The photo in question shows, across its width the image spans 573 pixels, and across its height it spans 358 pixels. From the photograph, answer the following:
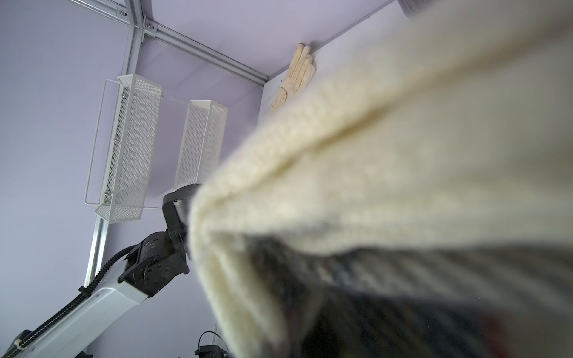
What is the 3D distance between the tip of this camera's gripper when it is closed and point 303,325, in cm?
3.2

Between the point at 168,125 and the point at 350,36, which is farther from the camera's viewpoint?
the point at 168,125

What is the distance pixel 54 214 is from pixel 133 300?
16.41 inches

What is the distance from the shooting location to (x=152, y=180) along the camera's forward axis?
615 millimetres

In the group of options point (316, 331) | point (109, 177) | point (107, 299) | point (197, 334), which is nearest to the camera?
point (316, 331)

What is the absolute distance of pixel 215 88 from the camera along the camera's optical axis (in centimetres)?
69.2

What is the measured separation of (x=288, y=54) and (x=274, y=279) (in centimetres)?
62.9

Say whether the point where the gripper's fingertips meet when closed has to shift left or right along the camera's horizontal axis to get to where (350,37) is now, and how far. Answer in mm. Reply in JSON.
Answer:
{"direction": "right", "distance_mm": 133}

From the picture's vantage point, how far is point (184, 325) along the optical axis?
730 mm

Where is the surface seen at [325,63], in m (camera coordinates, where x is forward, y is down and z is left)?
(0.450, -0.235, -0.096)

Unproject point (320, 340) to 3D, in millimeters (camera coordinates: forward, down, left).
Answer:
(61, 46, -11)

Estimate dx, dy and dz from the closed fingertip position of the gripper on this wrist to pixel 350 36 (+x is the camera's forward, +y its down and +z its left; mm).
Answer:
(298, -305, -132)

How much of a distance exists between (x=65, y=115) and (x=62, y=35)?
184mm

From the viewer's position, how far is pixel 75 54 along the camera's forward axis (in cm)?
51.4

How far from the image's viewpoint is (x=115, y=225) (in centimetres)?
58.8

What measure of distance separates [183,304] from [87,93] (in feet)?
2.230

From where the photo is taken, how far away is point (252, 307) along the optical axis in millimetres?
70

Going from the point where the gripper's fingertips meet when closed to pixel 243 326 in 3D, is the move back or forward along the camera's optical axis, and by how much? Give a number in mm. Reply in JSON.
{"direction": "back", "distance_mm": 26}

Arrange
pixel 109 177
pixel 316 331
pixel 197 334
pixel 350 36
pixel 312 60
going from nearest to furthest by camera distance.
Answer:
pixel 316 331
pixel 350 36
pixel 312 60
pixel 109 177
pixel 197 334

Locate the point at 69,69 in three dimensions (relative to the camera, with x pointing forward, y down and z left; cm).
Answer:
(51.1, -25.4, 54.5)

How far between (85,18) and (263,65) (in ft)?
1.557

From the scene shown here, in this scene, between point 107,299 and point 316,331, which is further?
point 107,299

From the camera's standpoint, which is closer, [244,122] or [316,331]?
[316,331]

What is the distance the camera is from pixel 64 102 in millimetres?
513

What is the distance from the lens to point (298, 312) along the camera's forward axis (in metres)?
0.072

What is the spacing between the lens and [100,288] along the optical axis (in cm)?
31.4

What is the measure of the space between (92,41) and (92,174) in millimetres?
327
